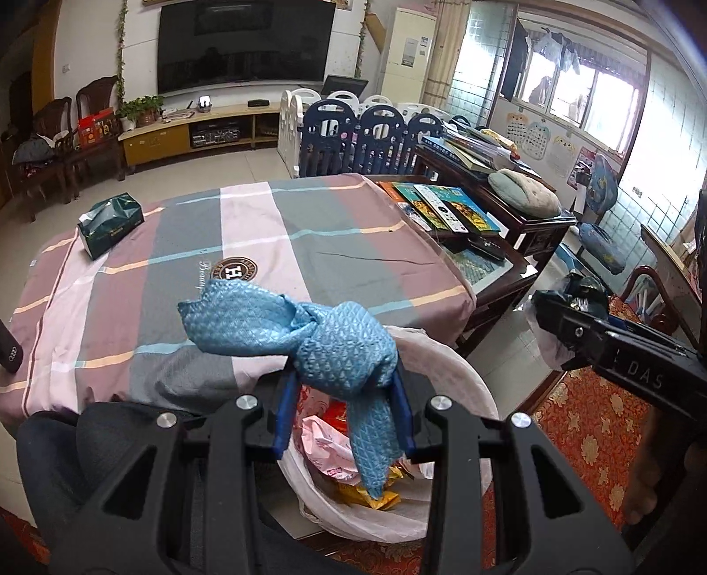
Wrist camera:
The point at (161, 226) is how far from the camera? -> It's 0.497 metres away.
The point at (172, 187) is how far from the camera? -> It's 1.598 metres away.
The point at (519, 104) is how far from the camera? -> It's 2.482 metres away.
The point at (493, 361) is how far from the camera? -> It's 0.916 metres away.
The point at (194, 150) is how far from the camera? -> It's 1.905 metres away.
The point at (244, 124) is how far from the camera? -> It's 1.983 metres away.
